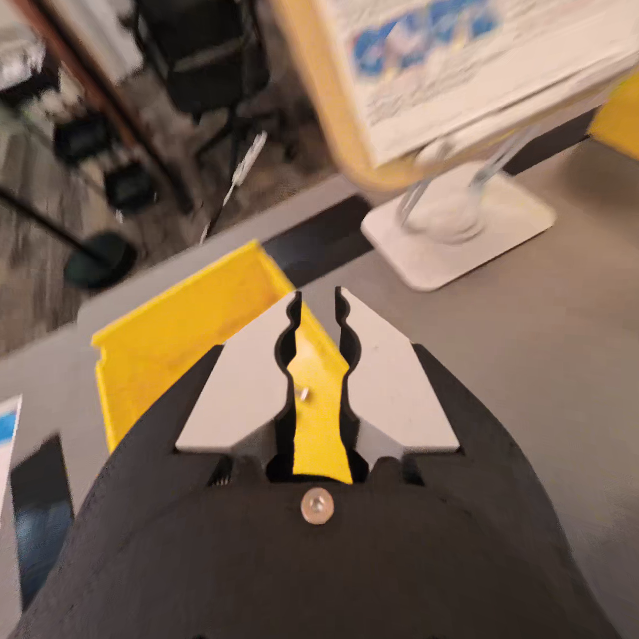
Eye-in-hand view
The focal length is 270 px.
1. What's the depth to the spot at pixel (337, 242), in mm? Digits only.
422
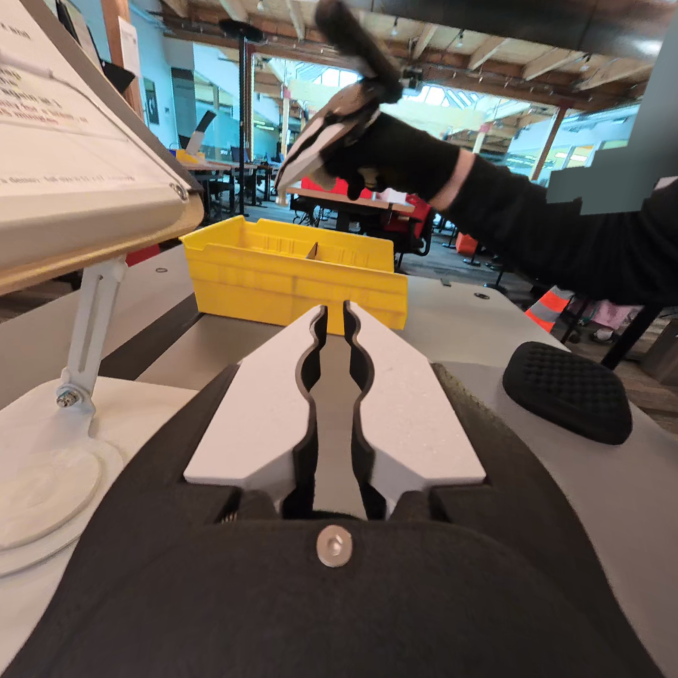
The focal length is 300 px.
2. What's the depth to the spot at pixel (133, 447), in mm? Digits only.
223
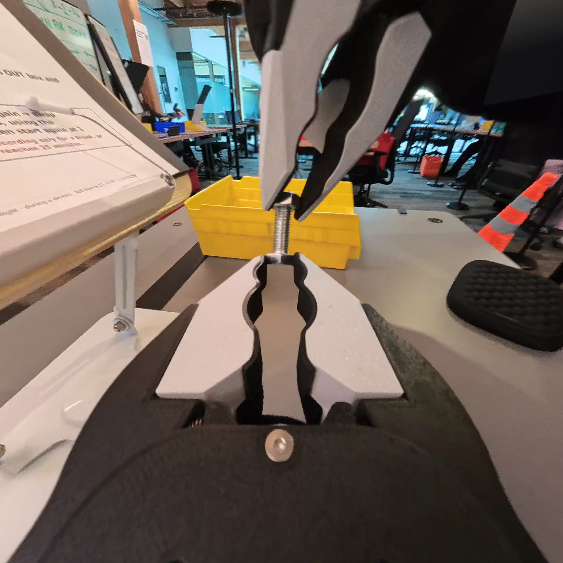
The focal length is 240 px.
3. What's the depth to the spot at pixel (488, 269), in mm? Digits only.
381
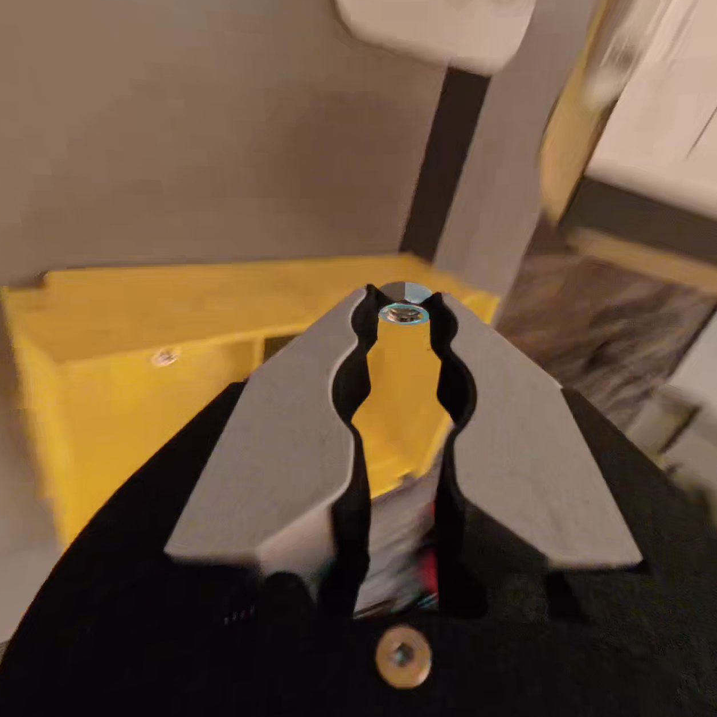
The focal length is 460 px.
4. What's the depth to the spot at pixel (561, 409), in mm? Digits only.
86
